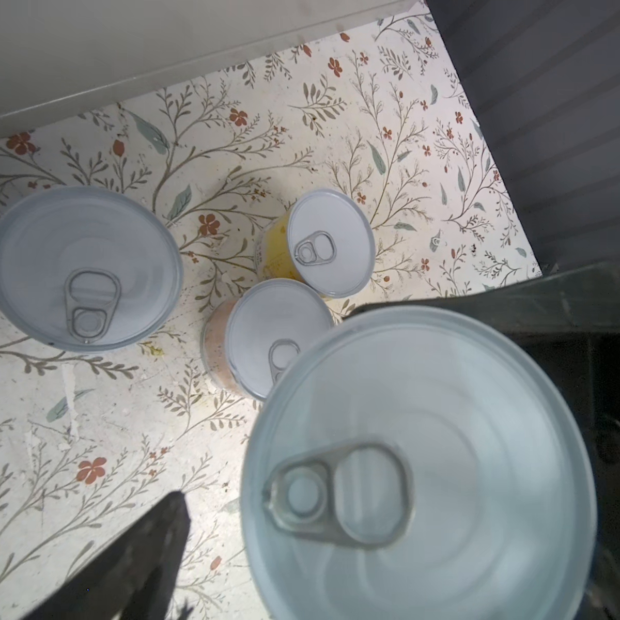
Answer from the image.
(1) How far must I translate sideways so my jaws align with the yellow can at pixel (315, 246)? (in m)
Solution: 0.028 m left.
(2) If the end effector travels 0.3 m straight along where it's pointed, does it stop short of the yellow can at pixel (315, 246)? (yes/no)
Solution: No
